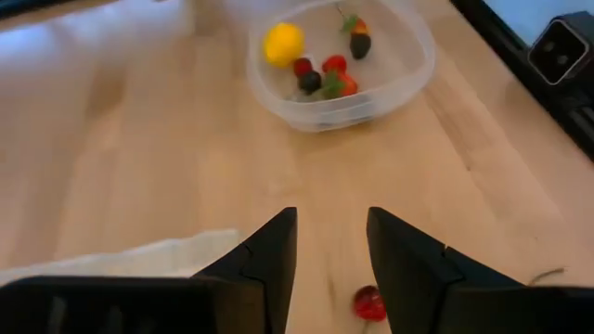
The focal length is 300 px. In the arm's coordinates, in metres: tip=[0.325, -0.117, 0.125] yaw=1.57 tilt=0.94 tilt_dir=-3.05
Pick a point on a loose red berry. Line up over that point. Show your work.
Loose red berry: at (368, 303)
Spot straight below the gripper: (337, 295)
Gap right in the image ≈ 0.021 m
Gap up in the image ≈ -0.008 m
Image right, in the arm's axes = (cos(yaw), sin(yaw)) = (cos(1.57), sin(1.57)) = (0.001, 1.000)
Image up, in the arm's axes = (-sin(yaw), cos(yaw)) = (-1.000, 0.001)
Move = gap right · image right + gap up · image up = 0.021 · (0.001, 1.000) + (-0.008) · (-1.000, 0.001) = (0.008, 0.021) m
Target = tip + move = (0.325, -0.117) + (0.008, 0.021) = (0.333, -0.096) m
Distance to move = √(0.008² + 0.021²) = 0.022 m
Lined up before the move (within 0.02 m)? 0.022 ≥ 0.02, so no
